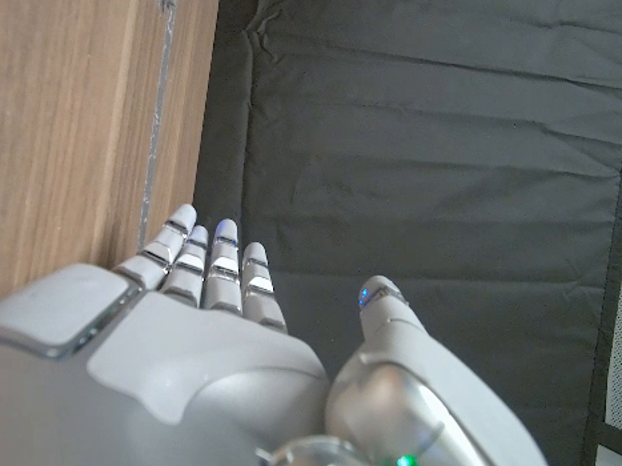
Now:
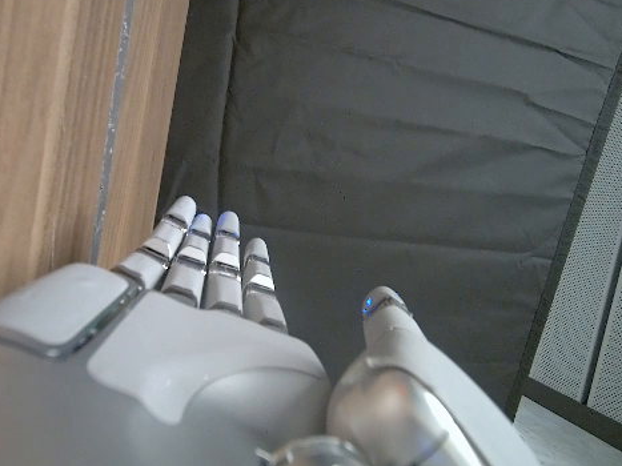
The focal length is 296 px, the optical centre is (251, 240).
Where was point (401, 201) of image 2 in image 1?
[425, 238]
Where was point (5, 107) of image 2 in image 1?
[67, 205]
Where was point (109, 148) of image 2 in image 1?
[144, 217]
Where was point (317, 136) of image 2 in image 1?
[333, 182]
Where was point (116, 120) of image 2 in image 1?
[149, 193]
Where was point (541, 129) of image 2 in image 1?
[564, 155]
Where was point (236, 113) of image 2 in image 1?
[254, 169]
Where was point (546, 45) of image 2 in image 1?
[555, 76]
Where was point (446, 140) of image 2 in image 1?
[464, 175]
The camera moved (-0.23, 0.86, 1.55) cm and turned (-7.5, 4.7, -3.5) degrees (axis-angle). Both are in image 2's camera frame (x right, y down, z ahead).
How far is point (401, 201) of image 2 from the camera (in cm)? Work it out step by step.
In image 1: (425, 238)
Lens distortion: small
With the camera's turn undone = (425, 238) rotated by (7.5, -4.7, 3.5) degrees = (396, 210)
Shift in y = 210 - 201 = 9 px, too small to triangulate
Depth by eye ≈ 55.1 cm
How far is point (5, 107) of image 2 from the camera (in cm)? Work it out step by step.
In image 1: (67, 205)
Lens distortion: small, but non-square pixels can throw off triangulation
Depth by eye ≈ 11.4 cm
